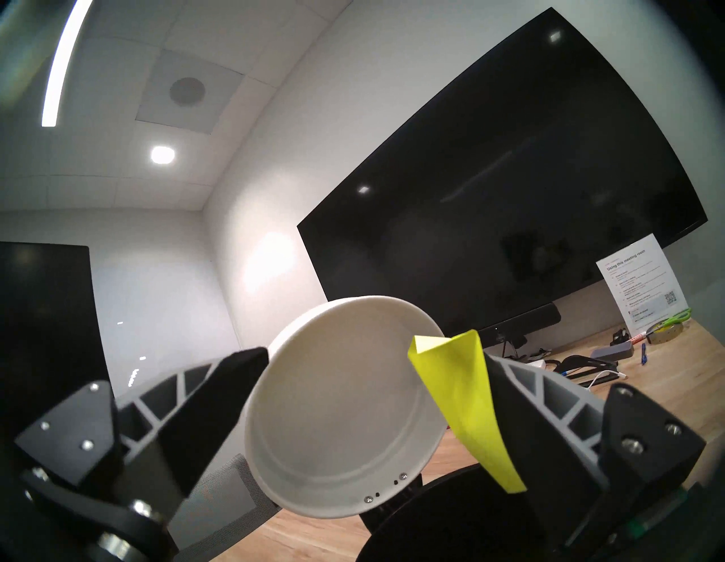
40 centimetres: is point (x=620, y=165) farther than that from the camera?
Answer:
Yes.
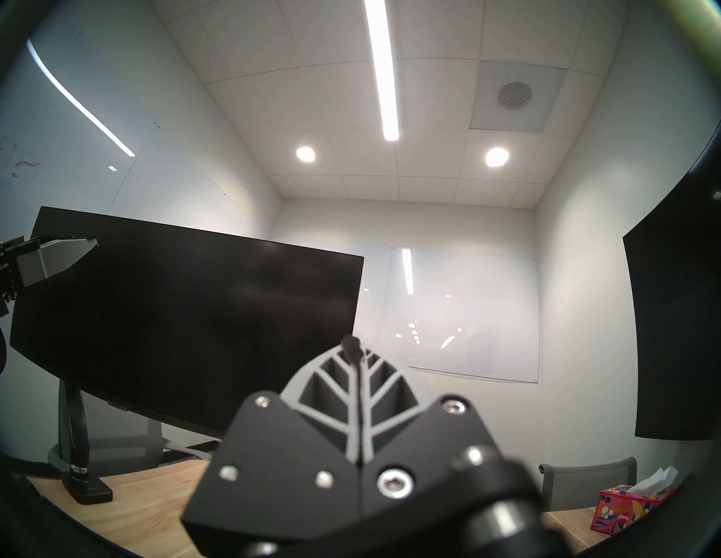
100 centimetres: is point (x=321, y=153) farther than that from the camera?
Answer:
Yes.
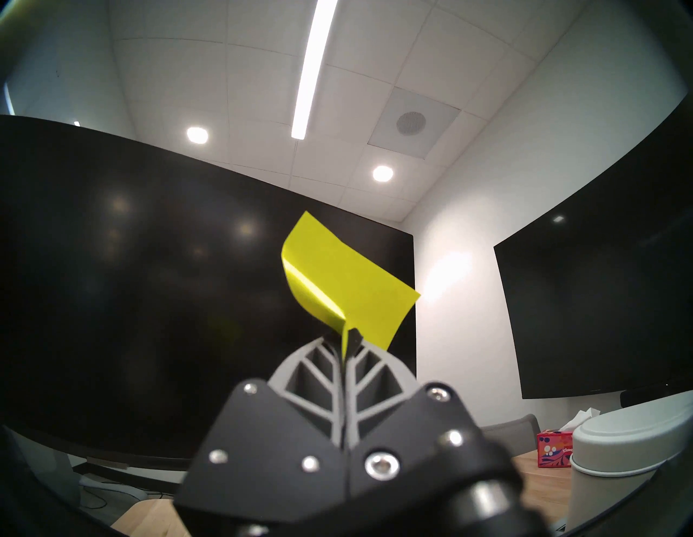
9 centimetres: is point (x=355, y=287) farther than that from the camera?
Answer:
Yes.
